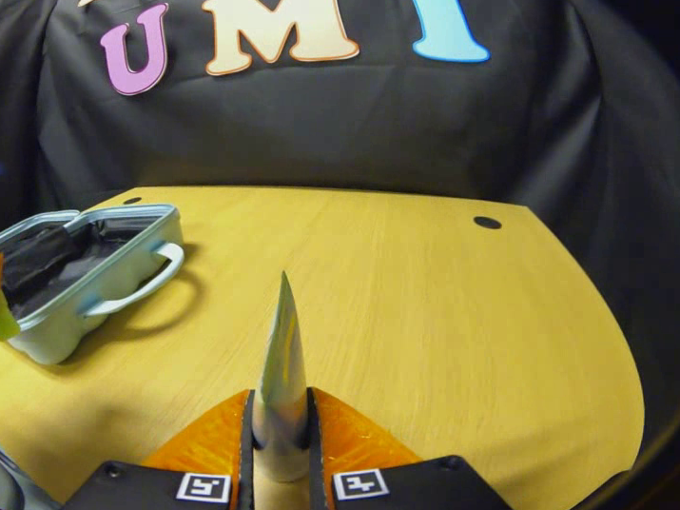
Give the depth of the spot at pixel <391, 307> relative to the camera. About 33.6 centimetres
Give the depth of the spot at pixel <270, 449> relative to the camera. About 9.4 centimetres
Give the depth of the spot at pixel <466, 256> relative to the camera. About 44.0 centimetres
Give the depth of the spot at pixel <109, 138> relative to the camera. About 63.8 centimetres
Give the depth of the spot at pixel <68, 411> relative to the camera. About 15.8 centimetres
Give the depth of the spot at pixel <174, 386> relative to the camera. About 21.7 centimetres
